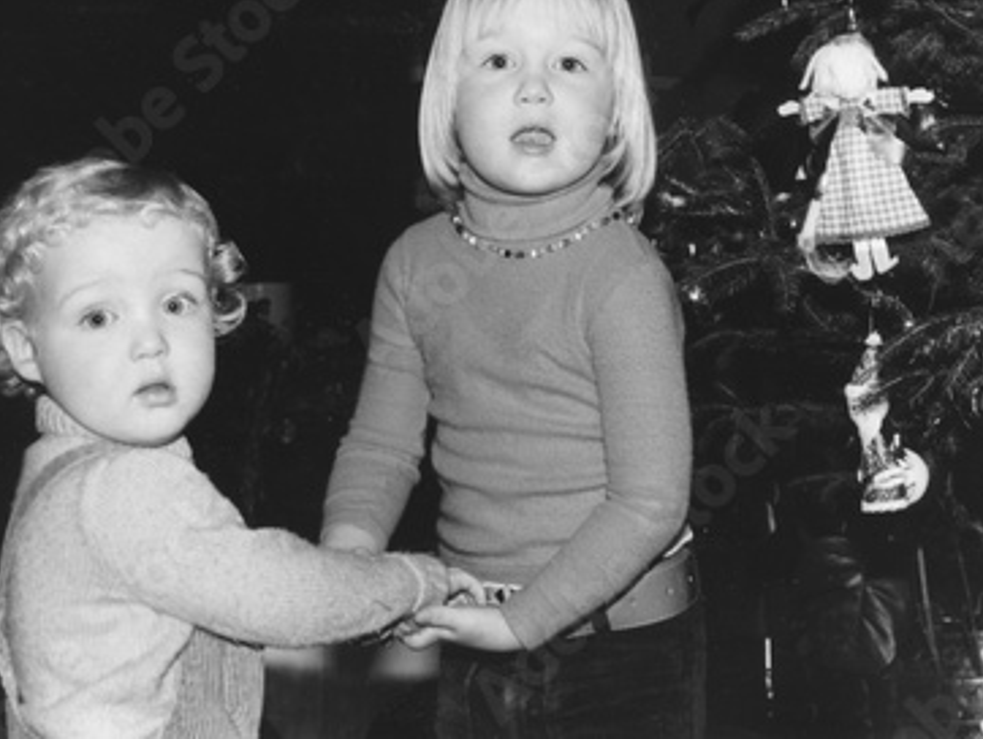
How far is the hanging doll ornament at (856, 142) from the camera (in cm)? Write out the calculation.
Edge pixels: (853, 30), (844, 277)
True size ≈ 25.8 cm
Size in pixels = √((853 - 844)² + (277 - 30)²) = 247 px
Focal length ≈ 1480 px
Distance = focal length · true size / size in pixels = 1480 · 25.8 / 247 = 154.6 cm
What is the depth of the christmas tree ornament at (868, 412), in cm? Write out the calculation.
Edge pixels: (871, 329), (898, 512)
True size ≈ 20.4 cm
Size in pixels = √((898 - 871)² + (512 - 329)²) = 185 px
Distance = focal length · true size / size in pixels = 1480 · 20.4 / 185 = 163.2 cm
